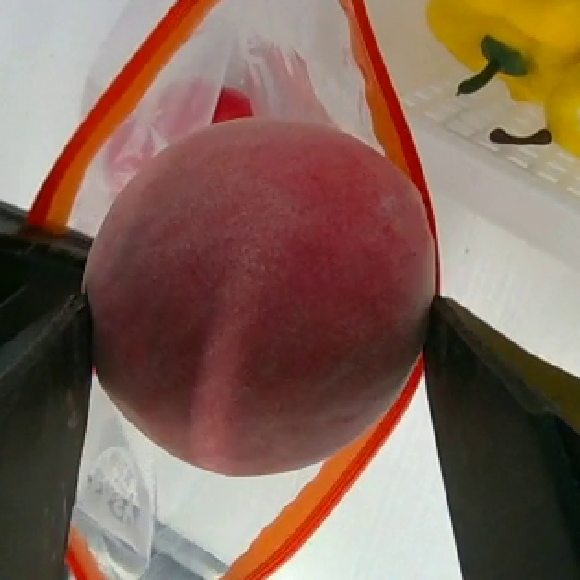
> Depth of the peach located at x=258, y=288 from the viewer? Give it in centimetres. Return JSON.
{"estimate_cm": 12.2}
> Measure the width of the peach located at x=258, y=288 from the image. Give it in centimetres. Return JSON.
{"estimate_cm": 6.4}
